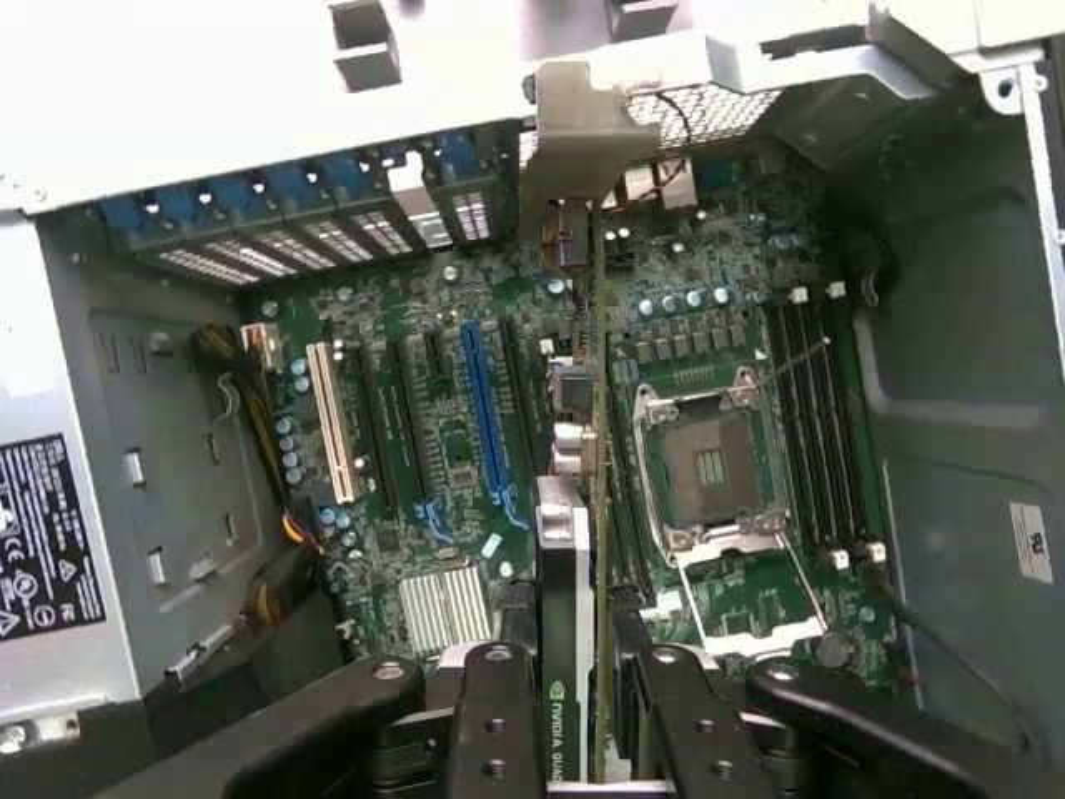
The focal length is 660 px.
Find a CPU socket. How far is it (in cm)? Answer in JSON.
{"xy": [704, 445], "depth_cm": 36.1}
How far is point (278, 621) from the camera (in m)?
0.293
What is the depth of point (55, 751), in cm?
21.7
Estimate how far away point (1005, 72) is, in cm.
21.1
